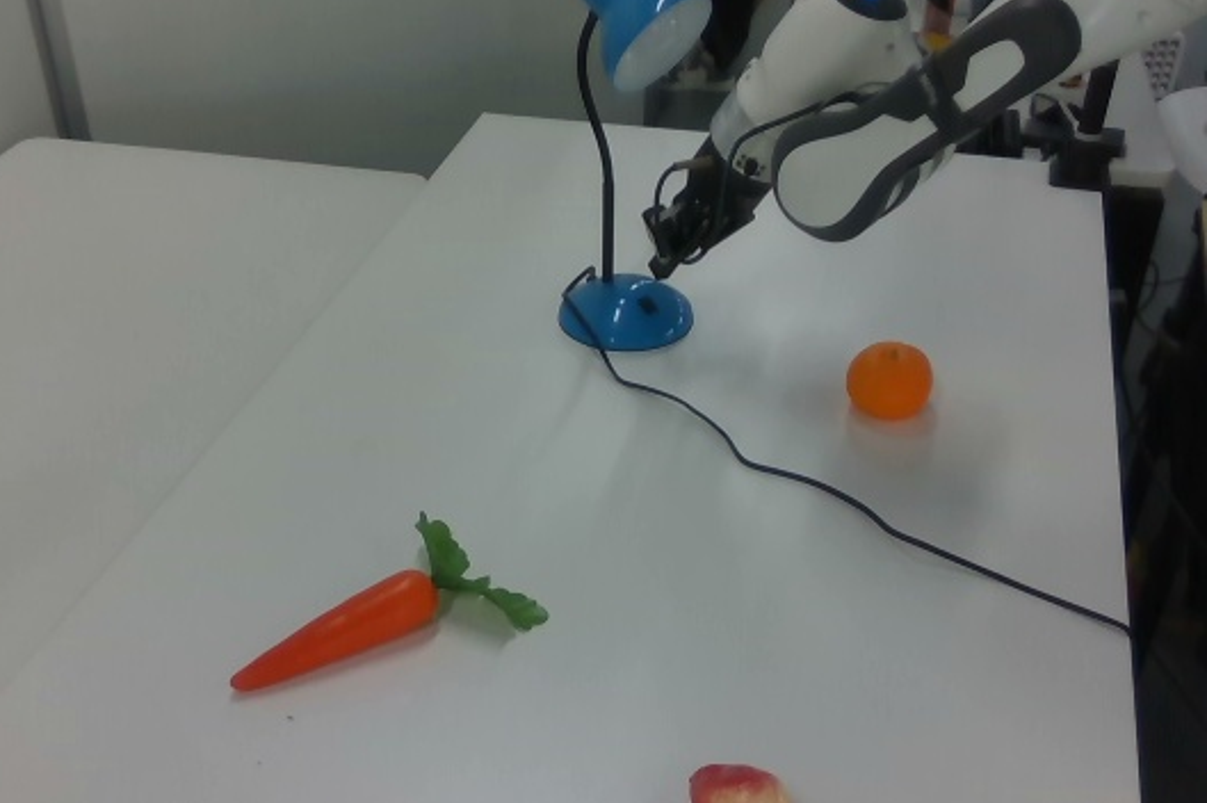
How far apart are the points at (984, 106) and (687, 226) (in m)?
0.360
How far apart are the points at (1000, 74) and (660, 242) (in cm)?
39.4
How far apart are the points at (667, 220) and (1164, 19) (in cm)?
45.9
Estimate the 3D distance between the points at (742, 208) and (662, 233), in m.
0.076
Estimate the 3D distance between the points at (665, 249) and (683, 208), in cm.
5.6
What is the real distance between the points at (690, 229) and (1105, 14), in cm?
44.3
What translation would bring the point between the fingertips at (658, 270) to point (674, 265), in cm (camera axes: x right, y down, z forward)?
1.3, -0.1, -2.0
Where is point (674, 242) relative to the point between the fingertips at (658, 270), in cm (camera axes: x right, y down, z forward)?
0.9, -1.9, -4.8
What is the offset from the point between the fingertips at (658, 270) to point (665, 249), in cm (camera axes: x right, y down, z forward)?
-0.2, -0.9, -6.5
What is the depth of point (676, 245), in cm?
132.8
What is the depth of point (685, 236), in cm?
131.9
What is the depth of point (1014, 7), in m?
0.942
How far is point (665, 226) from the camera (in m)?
1.281
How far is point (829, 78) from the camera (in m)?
1.115
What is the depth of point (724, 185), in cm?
123.5
